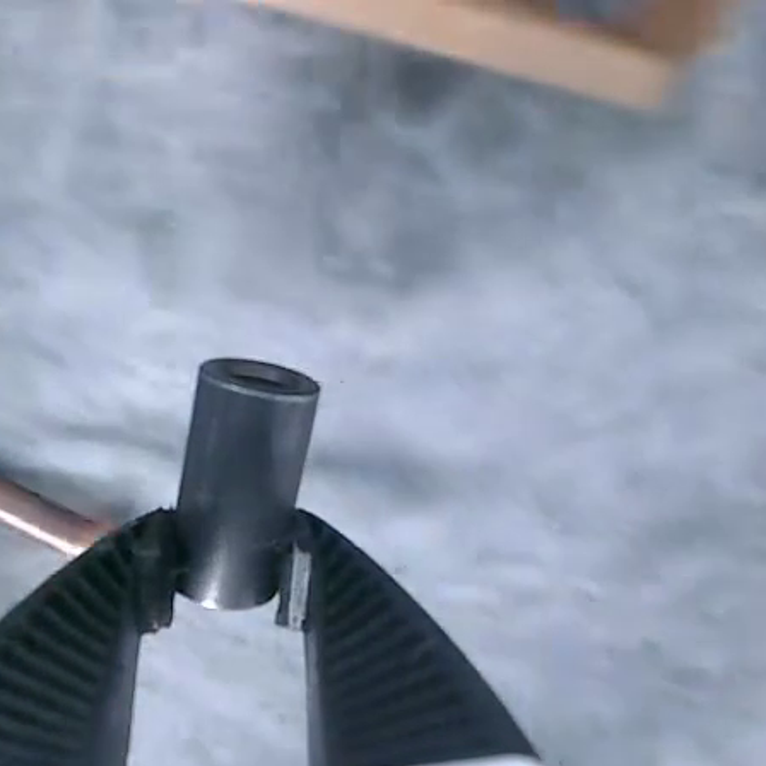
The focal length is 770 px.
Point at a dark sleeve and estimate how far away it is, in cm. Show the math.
Pixel: (245, 452)
Edge pixels: (221, 608), (262, 361)
Size in pixels = √((262 - 221)² + (608 - 361)²) = 250 px
Real size ≈ 3.8 cm
Depth = focal length · real size / size in pixels = 770 · 3.8 / 250 = 11.7 cm
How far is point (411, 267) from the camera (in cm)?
15.9
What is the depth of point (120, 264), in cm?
17.6
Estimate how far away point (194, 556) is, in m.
0.116
